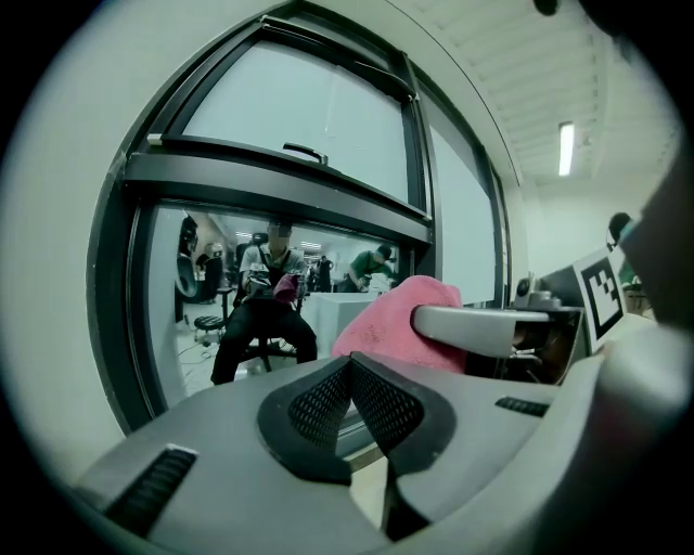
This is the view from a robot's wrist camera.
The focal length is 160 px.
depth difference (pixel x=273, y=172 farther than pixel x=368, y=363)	192 millimeters
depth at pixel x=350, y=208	386 millimeters
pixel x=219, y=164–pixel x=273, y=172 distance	110 millimeters
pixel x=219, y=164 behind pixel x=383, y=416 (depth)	156 millimeters
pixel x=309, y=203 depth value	331 millimeters
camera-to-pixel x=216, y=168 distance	224 millimeters
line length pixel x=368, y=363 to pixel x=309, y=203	333 millimeters
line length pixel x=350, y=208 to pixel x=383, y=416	397 millimeters
